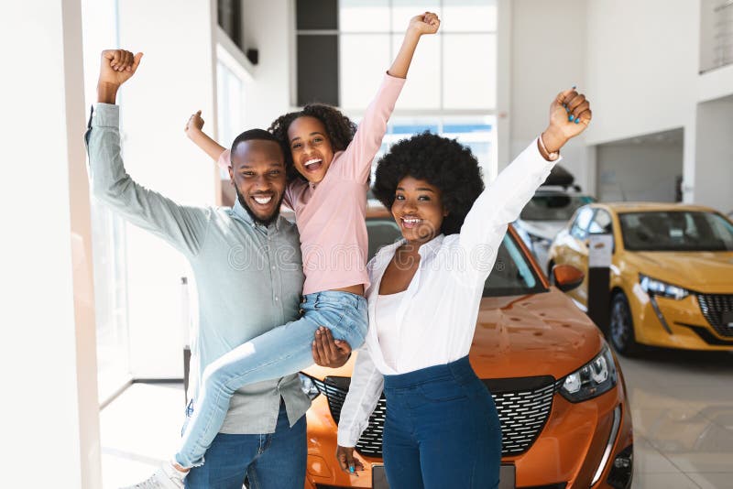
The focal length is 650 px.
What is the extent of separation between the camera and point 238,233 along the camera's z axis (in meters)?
1.82

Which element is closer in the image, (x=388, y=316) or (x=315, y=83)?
(x=388, y=316)

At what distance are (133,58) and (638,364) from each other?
18.1ft

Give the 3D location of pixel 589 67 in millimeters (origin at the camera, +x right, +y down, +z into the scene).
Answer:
(6223, -4946, 18016)

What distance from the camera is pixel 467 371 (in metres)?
1.78

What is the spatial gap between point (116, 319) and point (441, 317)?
4.60 m

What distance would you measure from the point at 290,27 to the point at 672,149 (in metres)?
11.1

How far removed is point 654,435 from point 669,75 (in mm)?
10168

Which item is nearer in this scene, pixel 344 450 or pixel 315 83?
pixel 344 450

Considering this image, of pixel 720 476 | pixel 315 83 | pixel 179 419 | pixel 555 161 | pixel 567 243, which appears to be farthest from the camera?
pixel 315 83

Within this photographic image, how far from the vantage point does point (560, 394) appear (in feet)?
8.55

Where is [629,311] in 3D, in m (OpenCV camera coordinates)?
(2.43, 0.62, 5.95)

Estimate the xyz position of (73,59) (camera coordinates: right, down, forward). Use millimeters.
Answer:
(-793, -503, 1750)

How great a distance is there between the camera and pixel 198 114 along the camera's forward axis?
243cm

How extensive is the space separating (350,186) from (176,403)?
11.4ft

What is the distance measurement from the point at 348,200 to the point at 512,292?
1663 millimetres

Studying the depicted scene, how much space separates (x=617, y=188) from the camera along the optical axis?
1798cm

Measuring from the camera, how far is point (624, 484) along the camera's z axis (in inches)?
104

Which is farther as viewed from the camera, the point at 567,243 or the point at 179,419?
the point at 567,243

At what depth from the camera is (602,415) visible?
2598 millimetres

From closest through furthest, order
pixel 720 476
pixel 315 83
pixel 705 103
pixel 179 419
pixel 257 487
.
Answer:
pixel 257 487 < pixel 720 476 < pixel 179 419 < pixel 705 103 < pixel 315 83

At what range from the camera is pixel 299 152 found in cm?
225

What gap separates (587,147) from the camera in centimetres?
1795
